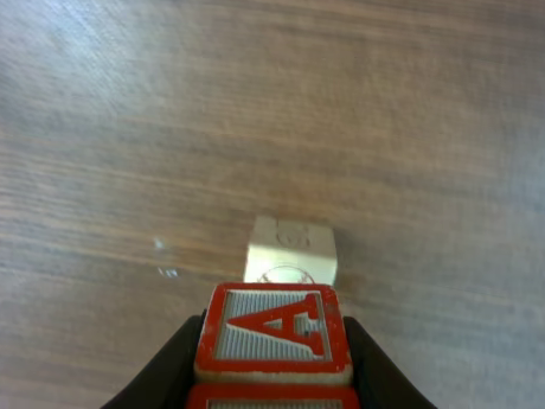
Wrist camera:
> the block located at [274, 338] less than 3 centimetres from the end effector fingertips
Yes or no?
Yes.
